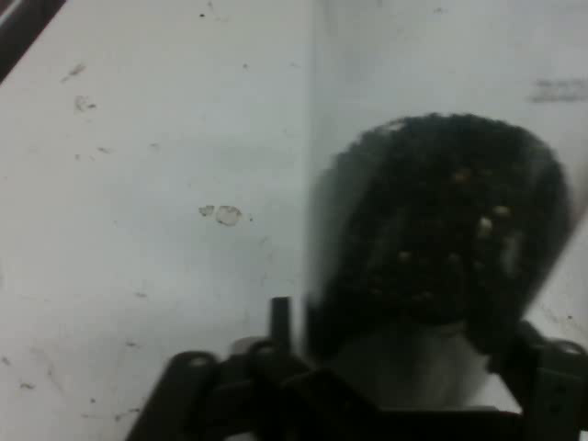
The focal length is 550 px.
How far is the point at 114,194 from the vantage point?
275mm

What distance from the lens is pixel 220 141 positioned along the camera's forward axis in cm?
30.1

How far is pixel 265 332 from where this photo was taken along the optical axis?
0.221 meters

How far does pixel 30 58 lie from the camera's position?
35.8 centimetres

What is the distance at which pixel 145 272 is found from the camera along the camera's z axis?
24.2 cm

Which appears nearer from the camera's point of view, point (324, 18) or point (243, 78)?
point (243, 78)

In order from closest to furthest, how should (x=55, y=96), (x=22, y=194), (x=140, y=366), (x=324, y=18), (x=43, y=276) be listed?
(x=140, y=366) < (x=43, y=276) < (x=22, y=194) < (x=55, y=96) < (x=324, y=18)

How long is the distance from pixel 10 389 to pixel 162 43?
0.793ft

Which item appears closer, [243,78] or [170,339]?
[170,339]

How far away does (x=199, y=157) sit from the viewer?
11.52 inches

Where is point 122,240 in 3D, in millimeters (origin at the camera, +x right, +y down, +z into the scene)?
(-78, 9, 255)

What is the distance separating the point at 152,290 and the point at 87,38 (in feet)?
0.721

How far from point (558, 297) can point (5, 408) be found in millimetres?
217

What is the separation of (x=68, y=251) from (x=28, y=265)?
0.017m

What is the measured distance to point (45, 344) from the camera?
21.9 centimetres

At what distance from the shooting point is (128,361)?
8.41 inches

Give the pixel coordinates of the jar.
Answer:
[432,239]

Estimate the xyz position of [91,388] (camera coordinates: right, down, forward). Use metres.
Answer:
(-0.075, 0.062, 0.206)
